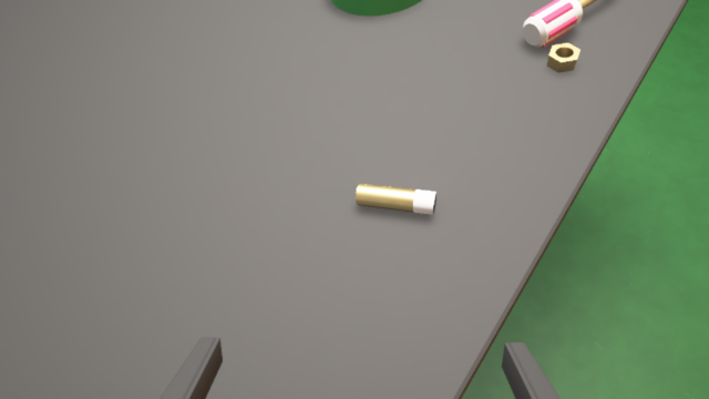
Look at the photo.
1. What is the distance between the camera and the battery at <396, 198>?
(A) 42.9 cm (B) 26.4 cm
(B)
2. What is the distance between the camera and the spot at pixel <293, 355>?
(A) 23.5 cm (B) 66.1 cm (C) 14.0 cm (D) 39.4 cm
(A)
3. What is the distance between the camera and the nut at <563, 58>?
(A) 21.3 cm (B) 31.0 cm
(B)
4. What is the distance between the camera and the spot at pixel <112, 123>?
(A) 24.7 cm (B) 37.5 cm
(B)
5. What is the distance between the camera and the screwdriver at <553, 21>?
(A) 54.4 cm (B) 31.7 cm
(B)
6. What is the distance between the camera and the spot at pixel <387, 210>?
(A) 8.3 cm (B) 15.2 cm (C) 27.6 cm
(C)
